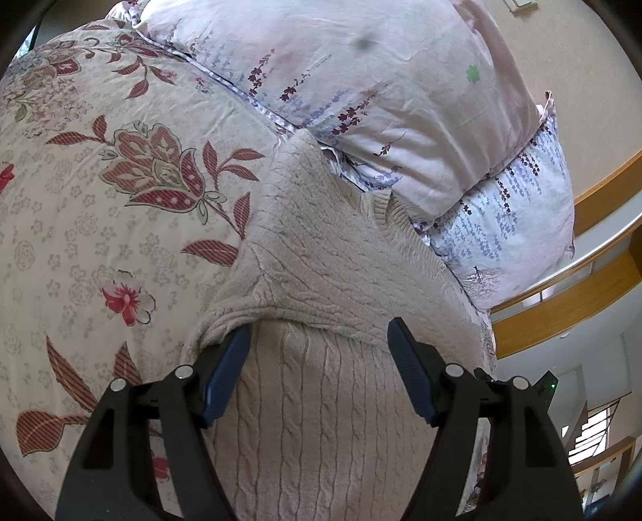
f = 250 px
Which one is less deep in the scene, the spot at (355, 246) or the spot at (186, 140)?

The spot at (186, 140).

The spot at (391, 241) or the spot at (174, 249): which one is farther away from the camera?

The spot at (391, 241).

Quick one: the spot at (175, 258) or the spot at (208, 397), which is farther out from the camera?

The spot at (175, 258).

